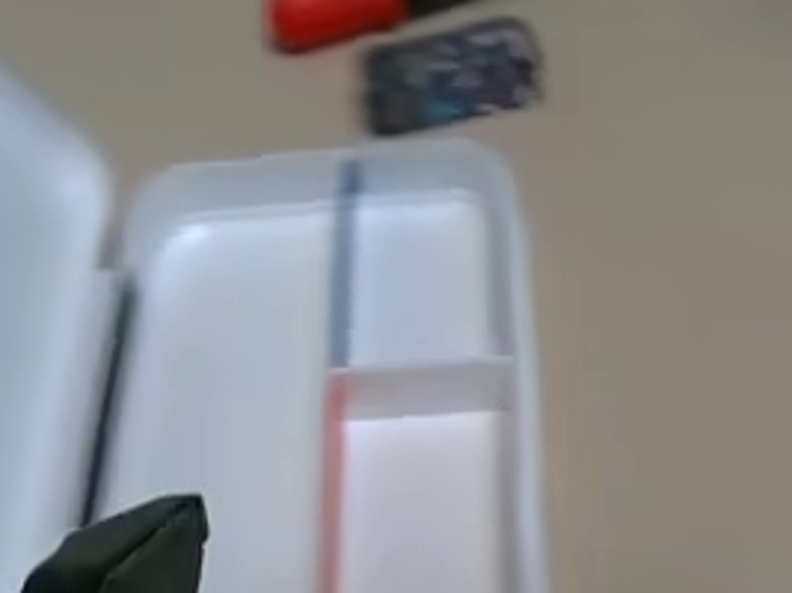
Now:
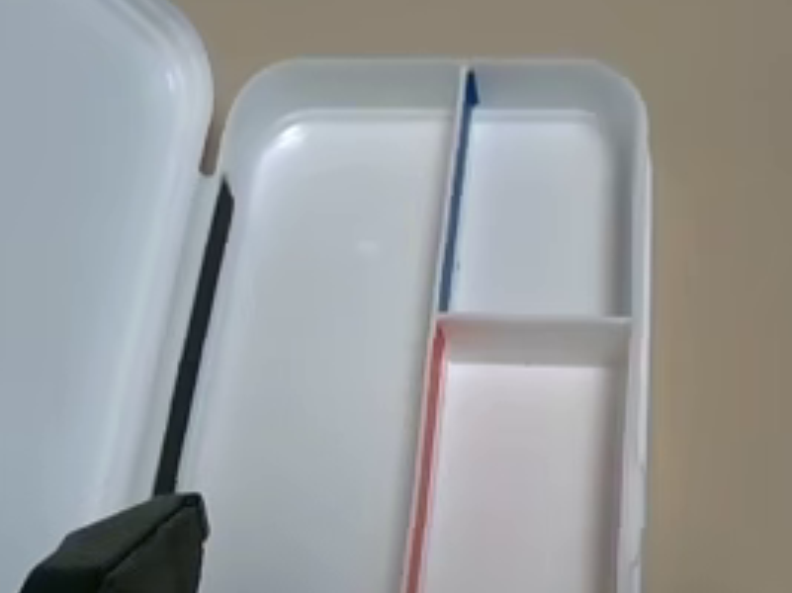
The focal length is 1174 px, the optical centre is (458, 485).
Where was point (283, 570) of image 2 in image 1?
out of view
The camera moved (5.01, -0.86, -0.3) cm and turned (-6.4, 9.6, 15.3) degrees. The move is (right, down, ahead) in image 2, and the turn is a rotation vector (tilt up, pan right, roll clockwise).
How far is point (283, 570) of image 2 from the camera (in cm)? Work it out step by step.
Match in image 1: out of view, so can't triangulate
Depth: about 20.9 cm
